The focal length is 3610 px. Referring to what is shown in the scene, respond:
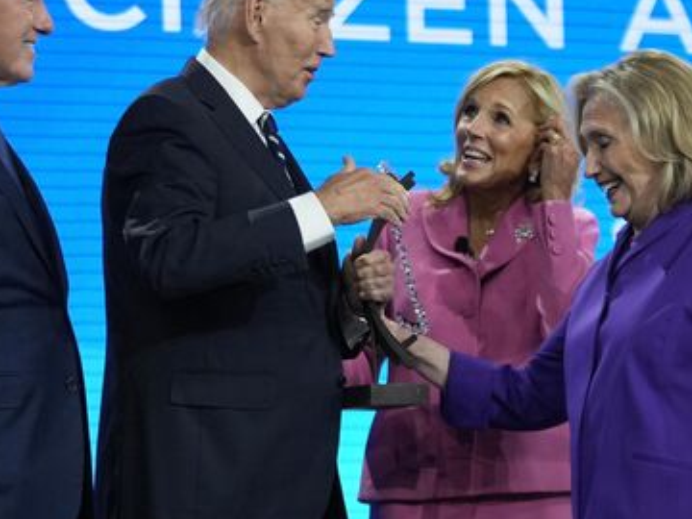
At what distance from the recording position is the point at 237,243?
5219 millimetres

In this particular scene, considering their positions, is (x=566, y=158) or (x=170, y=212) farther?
(x=566, y=158)

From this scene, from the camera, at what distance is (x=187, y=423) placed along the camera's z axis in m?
5.43

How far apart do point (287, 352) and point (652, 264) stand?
61 centimetres

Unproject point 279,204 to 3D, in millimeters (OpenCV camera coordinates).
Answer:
(-98, -81, 5344)

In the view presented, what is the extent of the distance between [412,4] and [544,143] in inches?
98.9

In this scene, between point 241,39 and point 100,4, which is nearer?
point 241,39

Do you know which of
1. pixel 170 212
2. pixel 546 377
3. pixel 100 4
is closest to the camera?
pixel 170 212

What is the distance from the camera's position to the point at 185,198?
5348 millimetres

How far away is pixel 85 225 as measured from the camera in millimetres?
9118

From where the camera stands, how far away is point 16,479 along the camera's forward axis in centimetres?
535

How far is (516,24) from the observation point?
379 inches

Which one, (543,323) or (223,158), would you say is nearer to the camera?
(223,158)

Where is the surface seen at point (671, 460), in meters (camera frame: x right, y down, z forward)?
(0.50, 0.31, 5.49)

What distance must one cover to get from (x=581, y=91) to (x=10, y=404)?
49.0 inches

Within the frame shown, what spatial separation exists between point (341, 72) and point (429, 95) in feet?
0.85

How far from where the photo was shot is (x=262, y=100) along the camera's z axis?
5.82 meters

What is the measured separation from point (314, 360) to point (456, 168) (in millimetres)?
1520

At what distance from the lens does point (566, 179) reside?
6950 millimetres

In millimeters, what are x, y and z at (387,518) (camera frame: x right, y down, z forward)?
(78, 490, 6838)

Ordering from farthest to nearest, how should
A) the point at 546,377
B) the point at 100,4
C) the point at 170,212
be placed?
the point at 100,4, the point at 546,377, the point at 170,212

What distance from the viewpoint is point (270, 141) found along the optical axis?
577 centimetres

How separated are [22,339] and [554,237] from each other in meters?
1.73
